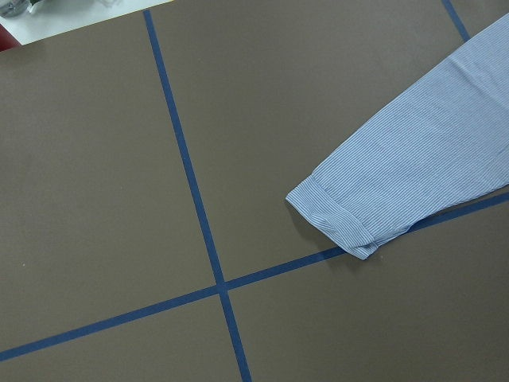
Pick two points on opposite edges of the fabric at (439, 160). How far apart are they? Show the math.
True size ≈ 15.1 cm
Edge pixels: (393, 101), (470, 199)
Apparent size = √((470 - 393)² + (199 - 101)²) = 125 px
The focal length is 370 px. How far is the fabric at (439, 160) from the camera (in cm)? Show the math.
Depth = focal length × true size / apparent size = 370 × 15.1 / 125 = 44.7 cm
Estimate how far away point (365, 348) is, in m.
0.402
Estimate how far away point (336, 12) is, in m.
0.509
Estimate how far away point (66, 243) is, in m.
0.442
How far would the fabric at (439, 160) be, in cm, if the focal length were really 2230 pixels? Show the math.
Depth = focal length × true size / apparent size = 2230 × 15.1 / 125 = 269.4 cm
